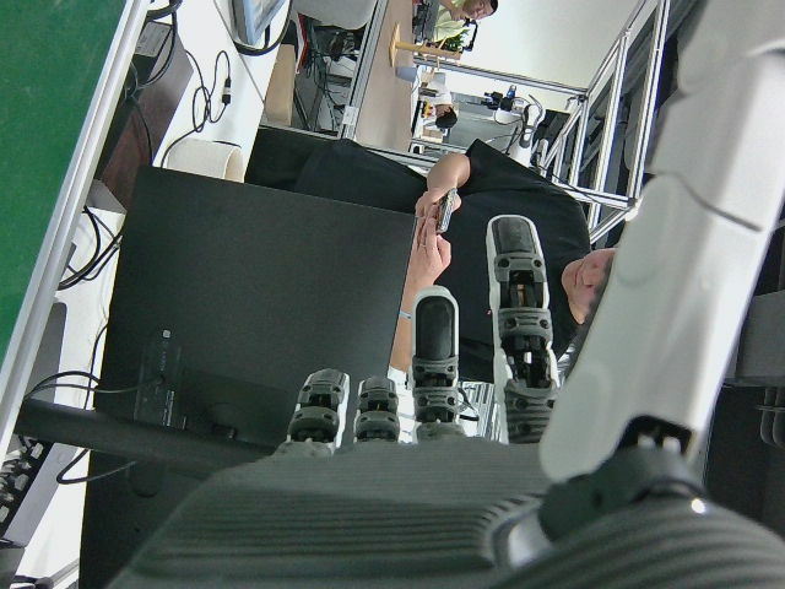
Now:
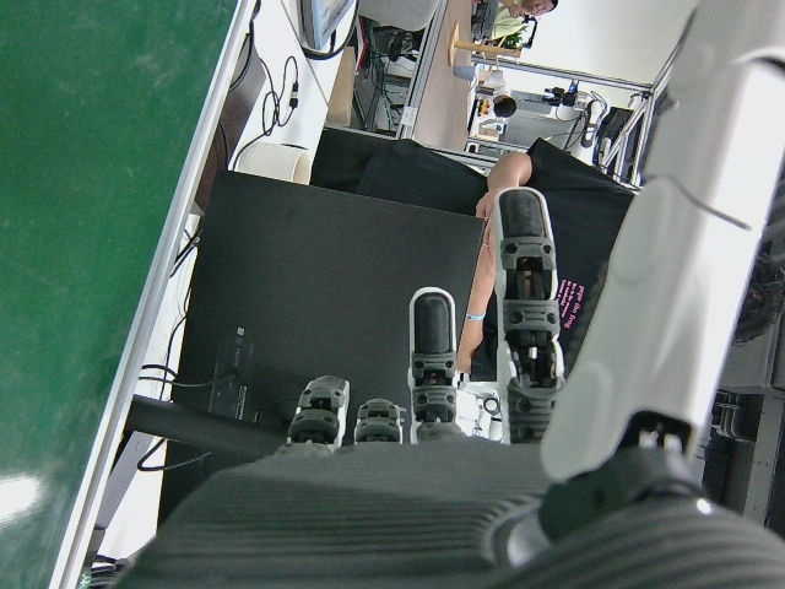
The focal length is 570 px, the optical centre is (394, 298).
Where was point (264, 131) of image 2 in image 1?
[194, 128]
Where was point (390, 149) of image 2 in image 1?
[329, 148]
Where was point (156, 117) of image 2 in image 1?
[37, 98]
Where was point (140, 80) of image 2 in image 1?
[14, 57]
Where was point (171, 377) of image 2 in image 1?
[95, 384]
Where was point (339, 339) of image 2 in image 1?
[270, 339]
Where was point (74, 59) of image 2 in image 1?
out of view
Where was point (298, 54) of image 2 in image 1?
[230, 49]
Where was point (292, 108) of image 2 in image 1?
[225, 105]
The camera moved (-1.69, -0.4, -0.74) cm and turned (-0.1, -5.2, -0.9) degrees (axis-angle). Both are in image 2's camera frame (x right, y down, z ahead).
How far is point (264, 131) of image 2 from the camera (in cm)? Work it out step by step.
Match in image 1: (194, 128)
Lens distortion: small
Corrected for the turn = (194, 128) rotated by (0.1, 5.2, 0.9) degrees = (253, 129)
Parallax in x = 253 - 264 = -11 px
Pixels from centre = 253 - 394 = -141 px
Depth = (focal length × move right - pixels from centre × move ahead) / parallax = (570 × (-1.69) - (-141) × (-0.74)) / (-11) = (-963.3 - 104.34) / (-11) = -1067.64 / (-11) = 97.1 cm
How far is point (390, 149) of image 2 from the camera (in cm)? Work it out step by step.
Match in image 1: (329, 148)
Lens distortion: small
Corrected for the turn = (329, 148) rotated by (0.1, 5.2, 0.9) degrees = (383, 147)
Parallax in x = 383 - 390 = -7 px, too small to triangulate
Estimated depth ≈ 130.0 cm
